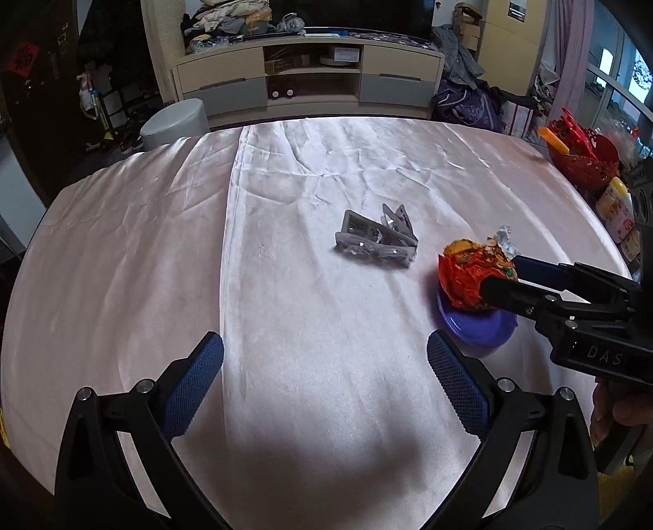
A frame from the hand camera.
(1) The low TV cabinet seen at column 309, row 81 closer than the crumpled orange-red snack wrapper seen at column 465, row 273? Return a boolean.
Solution: false
(2) between the silver foil wrapper seen at column 375, row 244 and the point at column 443, row 203 which is further from camera
Answer in a sentence.
Solution: The point at column 443, row 203 lies farther out.
(3) Say whether the grey round stool seen at column 176, row 122 is located less than 1.4 m from the camera that shot this. Return a boolean.
Solution: true
(4) What's the depth to the small purple plate seen at column 478, row 330? Tell me briefly.
Solution: 0.163 m or so.
(5) Estimate the camera's range to the point at column 187, row 439. Answer in a sentence.
Solution: The point at column 187, row 439 sits about 0.114 m away.
(6) is the pink satin tablecloth seen at column 285, row 318 more distant from the lens than the point at column 191, row 75
Return a boolean.
Solution: false
(7) Please tell me the depth of the point at column 494, row 311 as seen from the camera. Tell me briefly.
Solution: Close to 0.172 m.
(8) More than 0.1 m between the camera and the point at column 256, row 312? Return a boolean.
Solution: true
